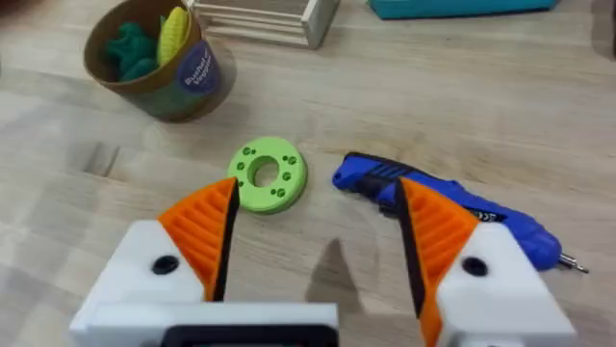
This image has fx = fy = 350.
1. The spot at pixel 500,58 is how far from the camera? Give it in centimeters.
40.4 cm
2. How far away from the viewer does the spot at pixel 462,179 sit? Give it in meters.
0.359 m
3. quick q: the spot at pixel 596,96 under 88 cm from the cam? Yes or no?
Yes
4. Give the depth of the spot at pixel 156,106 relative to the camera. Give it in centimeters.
42.2 cm
